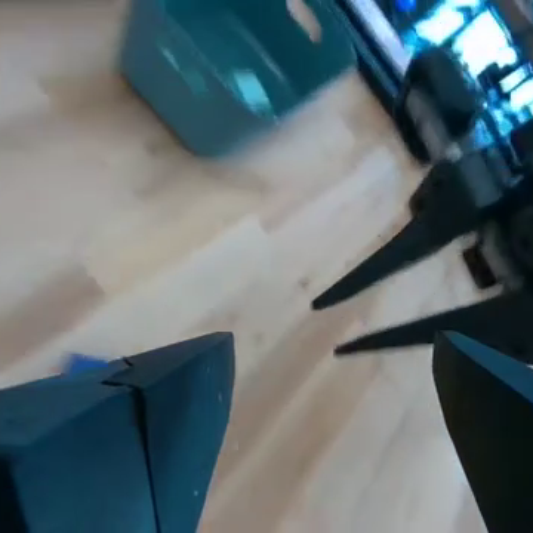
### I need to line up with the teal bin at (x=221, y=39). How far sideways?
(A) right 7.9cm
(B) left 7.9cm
(B) left 7.9cm

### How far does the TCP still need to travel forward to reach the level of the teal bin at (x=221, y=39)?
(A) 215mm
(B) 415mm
(B) 415mm

